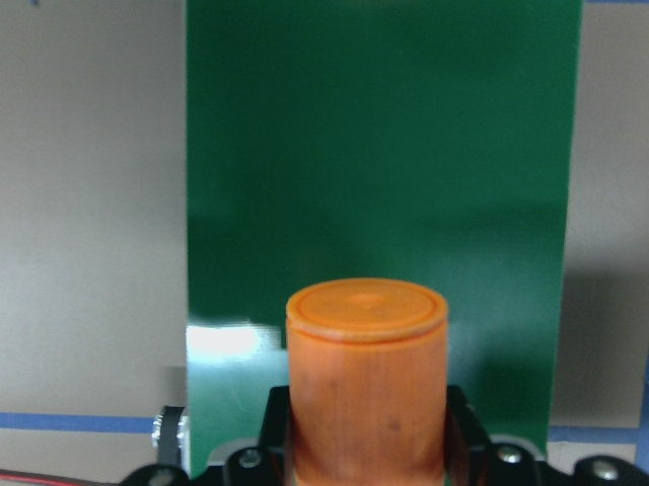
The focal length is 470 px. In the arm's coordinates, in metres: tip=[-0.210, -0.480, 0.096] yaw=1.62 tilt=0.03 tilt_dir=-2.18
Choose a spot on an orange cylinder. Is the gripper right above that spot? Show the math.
Orange cylinder: at (368, 336)
Spot straight below the gripper: (360, 379)
Offset right in the image ≈ 0.000 m
Offset up in the image ≈ 0.038 m
Image right, in the arm's axes = (cos(yaw), sin(yaw)) = (cos(1.62), sin(1.62)) = (-0.049, 0.999)
Image up, in the arm's axes = (-sin(yaw), cos(yaw)) = (-0.999, -0.049)
Move = offset right × image right + offset up × image up = 0.000 × (-0.049, 0.999) + 0.038 × (-0.999, -0.049) = (-0.038, -0.002) m
Goal = tip + move = (-0.210, -0.480) + (-0.038, -0.002) = (-0.248, -0.482) m
Length of the move = √((-0.038)² + (-0.002)²) = 0.038 m
Lined up (within 0.02 m)? 0.038 ≥ 0.02, so no
